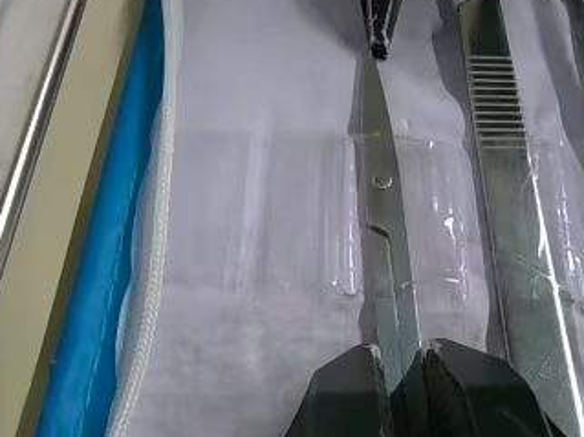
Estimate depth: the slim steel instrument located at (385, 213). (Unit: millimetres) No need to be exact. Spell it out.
One hundred nineteen millimetres
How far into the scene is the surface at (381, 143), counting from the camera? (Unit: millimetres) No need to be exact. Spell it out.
One hundred thirty millimetres
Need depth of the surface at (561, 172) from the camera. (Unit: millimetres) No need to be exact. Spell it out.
One hundred twenty-six millimetres
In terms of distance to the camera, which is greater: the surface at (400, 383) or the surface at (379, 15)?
The surface at (379, 15)
